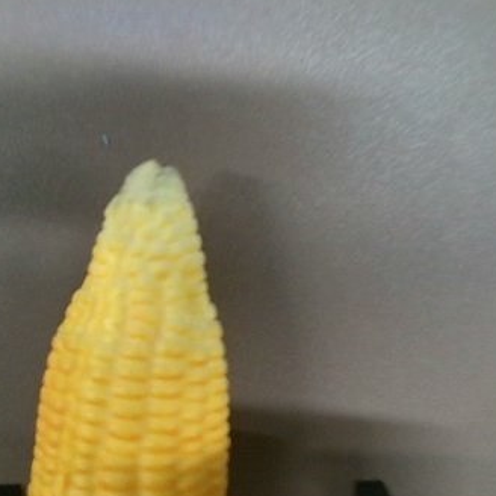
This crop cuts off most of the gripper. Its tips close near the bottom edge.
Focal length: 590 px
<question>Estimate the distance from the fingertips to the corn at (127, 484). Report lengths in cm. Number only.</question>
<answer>5.3</answer>
